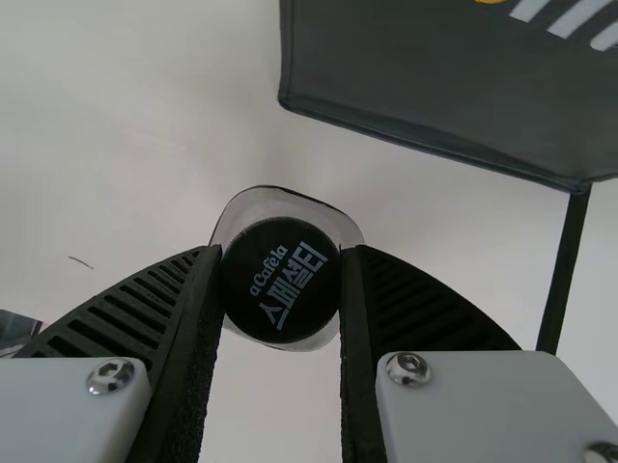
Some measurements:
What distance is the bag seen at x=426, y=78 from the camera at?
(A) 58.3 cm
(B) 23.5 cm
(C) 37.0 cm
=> (B)
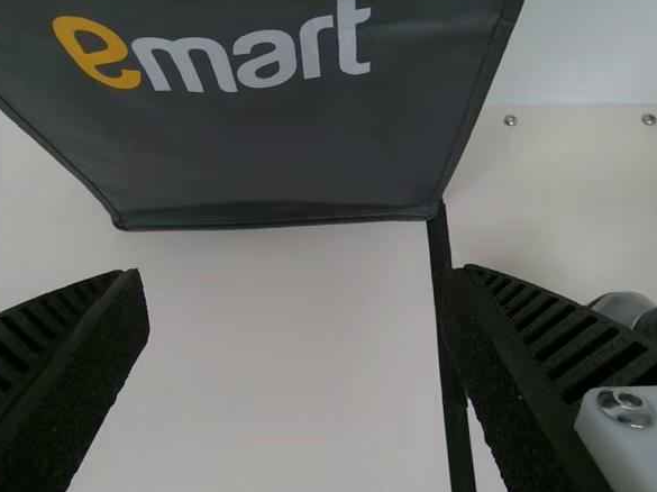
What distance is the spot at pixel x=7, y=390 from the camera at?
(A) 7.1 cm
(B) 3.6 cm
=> (A)
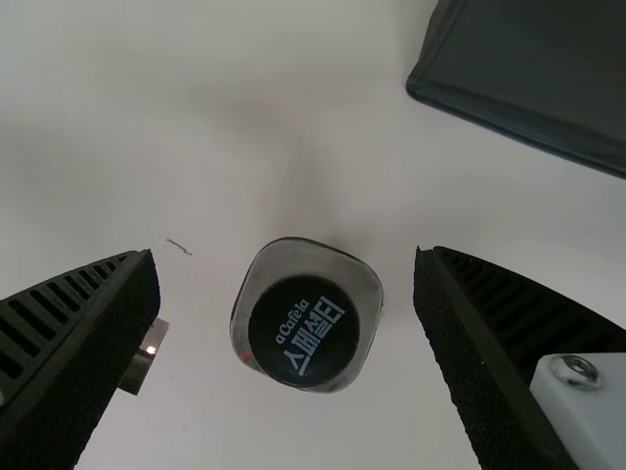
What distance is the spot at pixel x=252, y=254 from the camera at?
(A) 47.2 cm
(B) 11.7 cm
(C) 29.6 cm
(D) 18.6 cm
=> (C)
